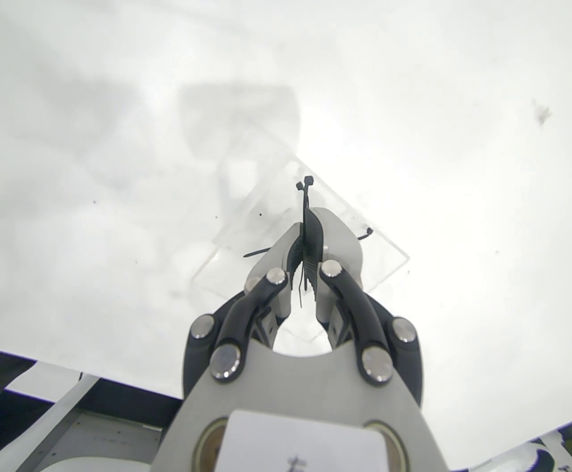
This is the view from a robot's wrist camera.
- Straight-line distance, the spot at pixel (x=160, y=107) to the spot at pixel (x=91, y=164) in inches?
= 2.3
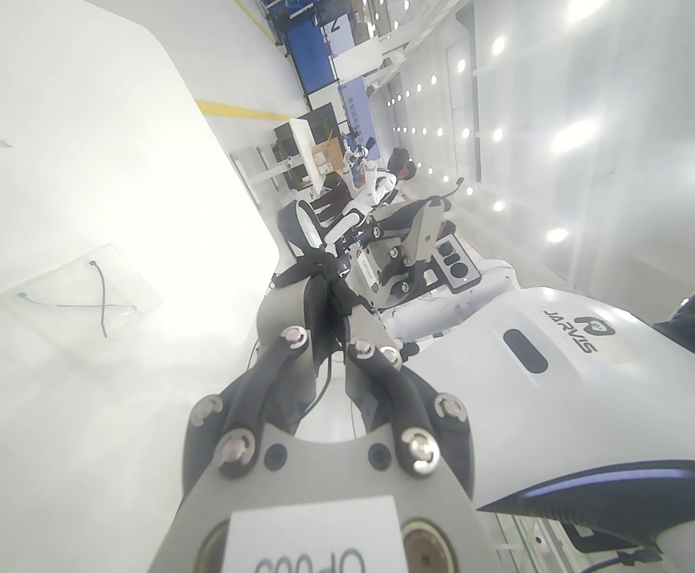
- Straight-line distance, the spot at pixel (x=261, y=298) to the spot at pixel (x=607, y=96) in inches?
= 192.9
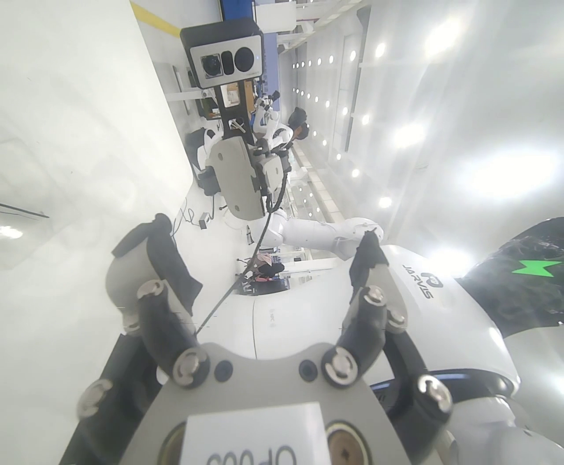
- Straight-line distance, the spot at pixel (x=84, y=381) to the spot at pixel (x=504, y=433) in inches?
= 19.0
